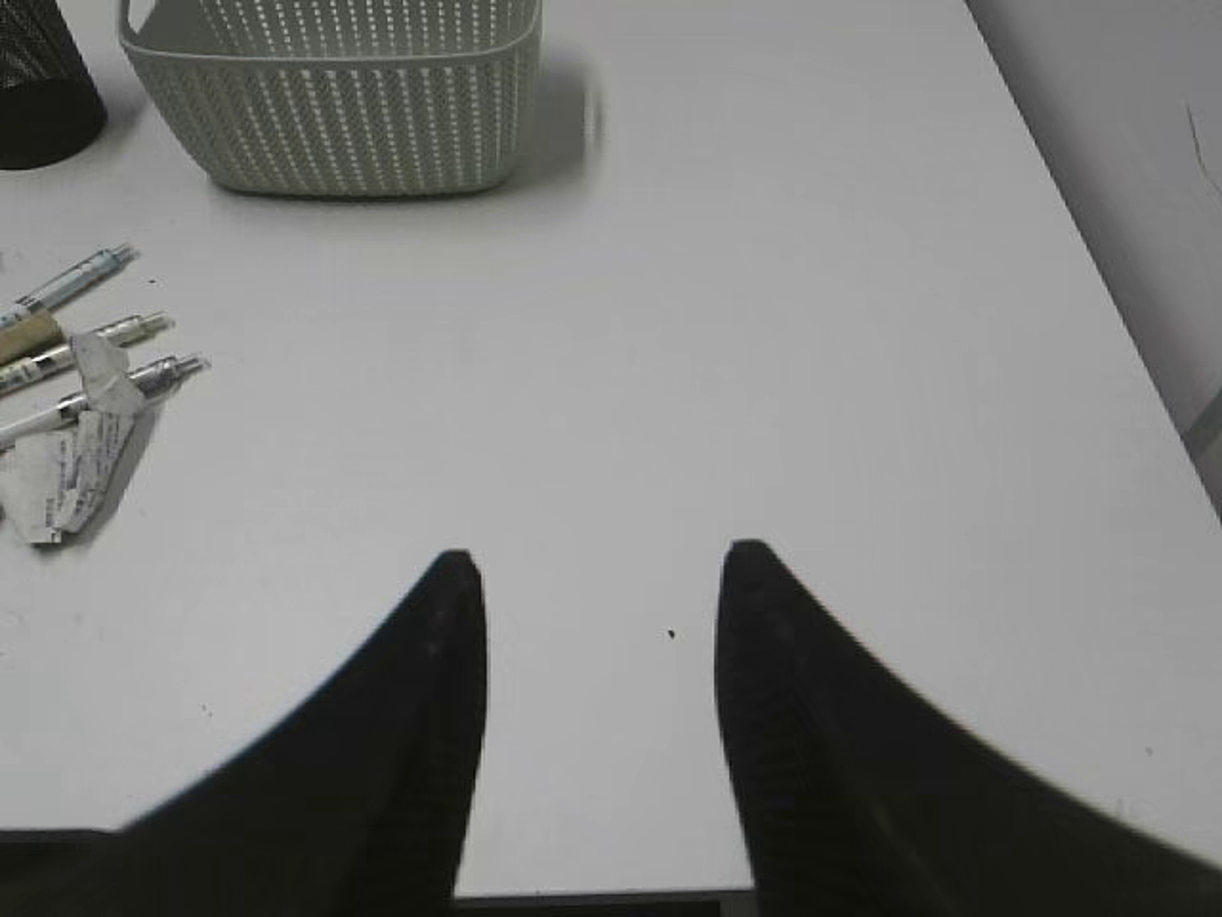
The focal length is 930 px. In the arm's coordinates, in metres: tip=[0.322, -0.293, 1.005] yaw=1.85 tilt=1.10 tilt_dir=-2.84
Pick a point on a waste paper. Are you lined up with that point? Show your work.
Waste paper: at (67, 470)
Where the gripper would land, going straight down: below the image
Error right in the image: about -0.229 m
Error up in the image: about 0.182 m
Image right, in the arm's axes = (cos(yaw), sin(yaw)) = (cos(1.85), sin(1.85)) = (-0.276, 0.961)
Image up, in the arm's axes = (-sin(yaw), cos(yaw)) = (-0.961, -0.276)
Move = error right * image right + error up * image up = -0.229 * (-0.276, 0.961) + 0.182 * (-0.961, -0.276) = (-0.112, -0.270) m
New position = tip + move = (0.322, -0.293) + (-0.112, -0.270) = (0.210, -0.563) m
Length of the move = sqrt((-0.112)^2 + (-0.270)^2) = 0.292 m
Lined up (within 0.02 m)? 0.292 >= 0.02, so no
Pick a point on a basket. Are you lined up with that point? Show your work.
Basket: at (323, 96)
Where the gripper would land, going straight down: below the image
Error right in the image: about -0.134 m
Error up in the image: about 0.353 m
Image right, in the arm's axes = (cos(yaw), sin(yaw)) = (cos(1.85), sin(1.85)) = (-0.276, 0.961)
Image up, in the arm's axes = (-sin(yaw), cos(yaw)) = (-0.961, -0.276)
Move = error right * image right + error up * image up = -0.134 * (-0.276, 0.961) + 0.353 * (-0.961, -0.276) = (-0.302, -0.226) m
New position = tip + move = (0.322, -0.293) + (-0.302, -0.226) = (0.020, -0.519) m
Length of the move = sqrt((-0.302)^2 + (-0.226)^2) = 0.377 m
Lined up (within 0.02 m)? 0.377 >= 0.02, so no
